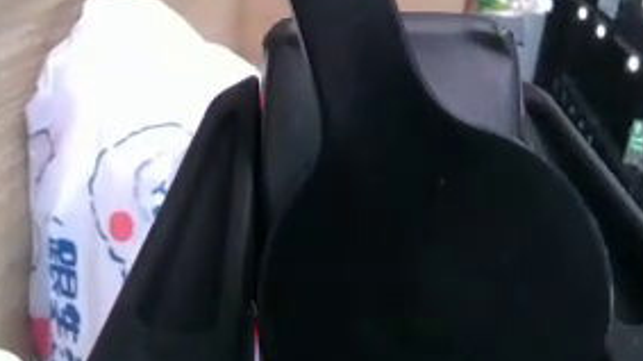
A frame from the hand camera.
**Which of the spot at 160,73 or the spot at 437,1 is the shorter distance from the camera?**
the spot at 160,73

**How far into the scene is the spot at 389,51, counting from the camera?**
76 mm

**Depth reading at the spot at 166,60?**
396 mm

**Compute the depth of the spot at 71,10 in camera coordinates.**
381 mm

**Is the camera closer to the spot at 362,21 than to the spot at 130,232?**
yes

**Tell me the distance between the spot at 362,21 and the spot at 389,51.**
4 mm

